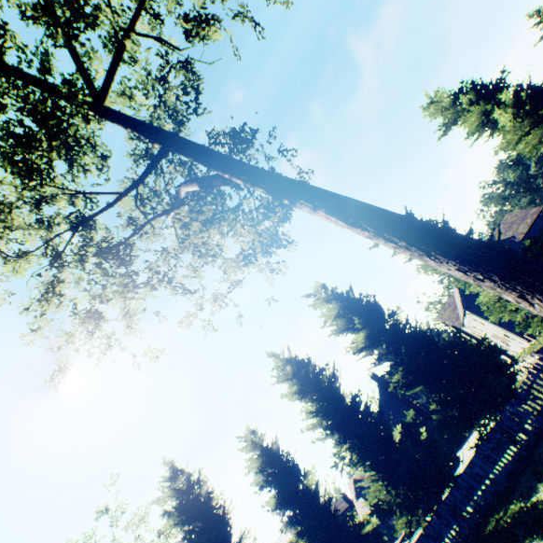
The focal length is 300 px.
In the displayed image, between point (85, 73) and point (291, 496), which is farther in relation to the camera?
point (291, 496)

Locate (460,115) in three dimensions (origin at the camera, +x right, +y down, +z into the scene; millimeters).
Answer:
(12354, -10199, 19495)

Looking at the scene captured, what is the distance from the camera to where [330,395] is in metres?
16.4

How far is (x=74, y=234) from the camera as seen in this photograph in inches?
371

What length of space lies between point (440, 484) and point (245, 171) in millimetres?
16165

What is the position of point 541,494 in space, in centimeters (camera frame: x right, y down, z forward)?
(737, 606, 806)

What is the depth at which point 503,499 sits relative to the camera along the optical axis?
33.5 ft

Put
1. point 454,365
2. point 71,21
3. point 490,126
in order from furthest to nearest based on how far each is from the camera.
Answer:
point 490,126, point 454,365, point 71,21

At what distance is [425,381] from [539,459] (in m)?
5.23

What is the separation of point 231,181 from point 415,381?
12703mm

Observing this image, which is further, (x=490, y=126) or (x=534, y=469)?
(x=490, y=126)

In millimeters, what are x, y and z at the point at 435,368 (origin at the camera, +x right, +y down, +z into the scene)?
(8073, 4750, 14623)

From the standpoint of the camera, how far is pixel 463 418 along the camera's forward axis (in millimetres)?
12714

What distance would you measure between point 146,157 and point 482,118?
20.7 m

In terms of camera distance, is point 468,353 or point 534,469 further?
point 468,353

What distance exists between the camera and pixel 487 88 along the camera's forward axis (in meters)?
18.9

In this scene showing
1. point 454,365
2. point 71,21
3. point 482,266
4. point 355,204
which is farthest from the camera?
point 454,365

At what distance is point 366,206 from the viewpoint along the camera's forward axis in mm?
5215

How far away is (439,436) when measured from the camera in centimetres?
1434

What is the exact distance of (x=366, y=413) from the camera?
1583cm

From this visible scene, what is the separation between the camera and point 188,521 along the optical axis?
17.6 m

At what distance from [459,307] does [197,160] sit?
4394cm

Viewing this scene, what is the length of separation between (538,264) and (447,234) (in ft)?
3.67
